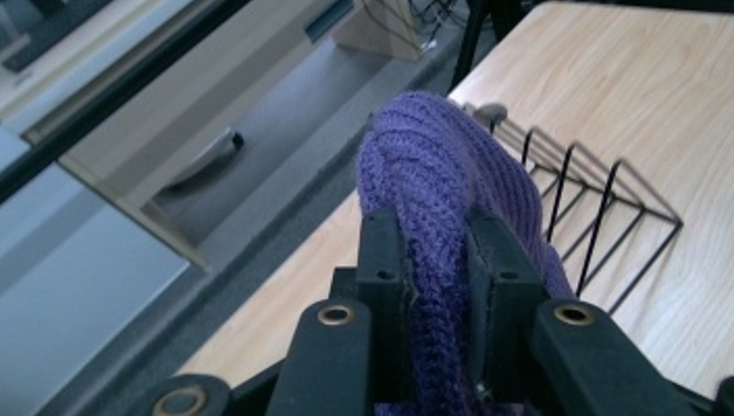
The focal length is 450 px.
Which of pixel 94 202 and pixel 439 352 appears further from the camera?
pixel 94 202

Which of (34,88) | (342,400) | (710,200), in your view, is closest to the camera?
(342,400)

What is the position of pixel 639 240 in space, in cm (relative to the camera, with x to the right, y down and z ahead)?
(25.3, 3.0, 40.8)

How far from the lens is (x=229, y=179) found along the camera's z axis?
5.921 ft

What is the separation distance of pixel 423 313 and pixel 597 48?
0.62 metres

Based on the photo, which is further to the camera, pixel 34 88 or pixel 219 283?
pixel 219 283

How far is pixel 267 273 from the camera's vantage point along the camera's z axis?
4.657ft

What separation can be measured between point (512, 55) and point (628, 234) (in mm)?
340

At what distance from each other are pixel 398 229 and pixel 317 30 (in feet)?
5.00

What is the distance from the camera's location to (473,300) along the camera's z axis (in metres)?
0.09

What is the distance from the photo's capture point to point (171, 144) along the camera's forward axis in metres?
1.35

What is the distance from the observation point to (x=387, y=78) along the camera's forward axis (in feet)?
5.87

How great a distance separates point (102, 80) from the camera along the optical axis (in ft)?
3.79

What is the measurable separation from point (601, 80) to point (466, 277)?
557 mm

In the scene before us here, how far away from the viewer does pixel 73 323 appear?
52.75 inches

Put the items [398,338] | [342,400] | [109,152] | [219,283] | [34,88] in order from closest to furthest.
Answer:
1. [342,400]
2. [398,338]
3. [34,88]
4. [109,152]
5. [219,283]

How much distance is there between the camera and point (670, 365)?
337 mm

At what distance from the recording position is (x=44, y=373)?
4.421 ft

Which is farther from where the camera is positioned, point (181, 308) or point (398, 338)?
point (181, 308)

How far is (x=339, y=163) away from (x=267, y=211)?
305 millimetres

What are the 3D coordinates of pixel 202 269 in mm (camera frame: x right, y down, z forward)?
(-548, 206, 1522)

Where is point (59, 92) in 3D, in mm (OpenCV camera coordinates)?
(-734, -275, 1103)

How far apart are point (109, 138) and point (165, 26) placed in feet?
1.10
